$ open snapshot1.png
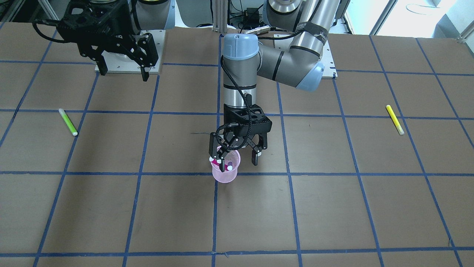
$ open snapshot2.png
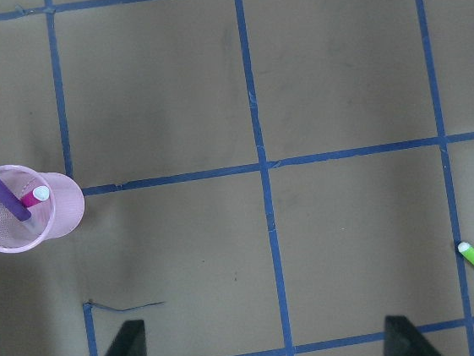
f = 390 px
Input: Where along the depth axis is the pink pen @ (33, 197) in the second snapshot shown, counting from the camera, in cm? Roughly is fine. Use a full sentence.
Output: The z-distance from the camera to the pink pen @ (33, 197) in the second snapshot shown is 40 cm.
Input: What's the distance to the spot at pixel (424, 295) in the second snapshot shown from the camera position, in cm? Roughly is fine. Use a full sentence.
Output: Relative to the camera, the spot at pixel (424, 295) in the second snapshot shown sits at a depth of 51 cm.
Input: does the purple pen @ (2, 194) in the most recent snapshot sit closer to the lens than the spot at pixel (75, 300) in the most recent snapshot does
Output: Yep
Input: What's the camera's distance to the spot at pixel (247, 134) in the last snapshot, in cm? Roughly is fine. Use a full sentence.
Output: The scene depth at the spot at pixel (247, 134) in the last snapshot is 51 cm.
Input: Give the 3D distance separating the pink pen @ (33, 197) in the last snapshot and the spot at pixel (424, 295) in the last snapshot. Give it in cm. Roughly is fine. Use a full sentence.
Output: The distance of the pink pen @ (33, 197) in the last snapshot from the spot at pixel (424, 295) in the last snapshot is about 48 cm.
